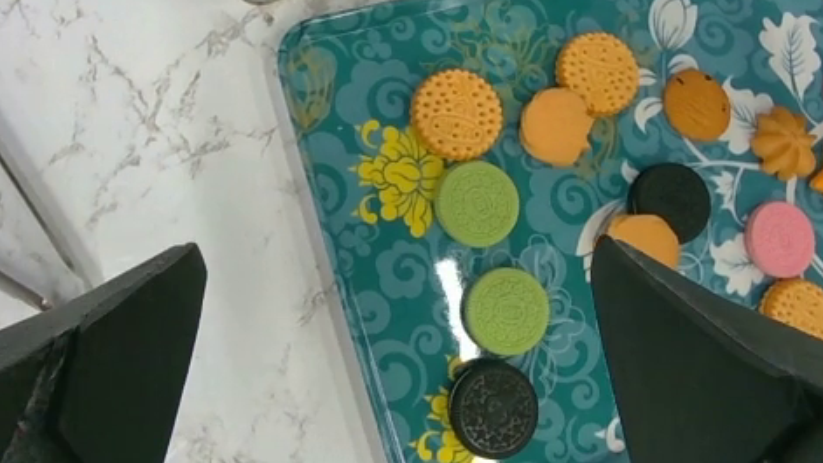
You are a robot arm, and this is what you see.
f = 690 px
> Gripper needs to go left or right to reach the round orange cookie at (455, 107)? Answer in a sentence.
Aligning the TCP with the round orange cookie at (455, 107) requires a shift to the right.
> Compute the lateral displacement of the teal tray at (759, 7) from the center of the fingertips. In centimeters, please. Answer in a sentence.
The off-center distance of the teal tray at (759, 7) from the gripper centerline is 22.5 cm to the right.
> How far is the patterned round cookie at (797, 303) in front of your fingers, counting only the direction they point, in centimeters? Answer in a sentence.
Moving straight along its axis, the tool tip reaches the level of the patterned round cookie at (797, 303) after 10.8 cm.
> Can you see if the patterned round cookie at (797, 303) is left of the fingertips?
No
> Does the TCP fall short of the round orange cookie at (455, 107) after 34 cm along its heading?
No
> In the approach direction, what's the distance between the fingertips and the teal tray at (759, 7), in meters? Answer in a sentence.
Looking down the gripper's axis, the fingertips are behind the teal tray at (759, 7) by 0.268 m.
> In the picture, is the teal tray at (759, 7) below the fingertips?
No.
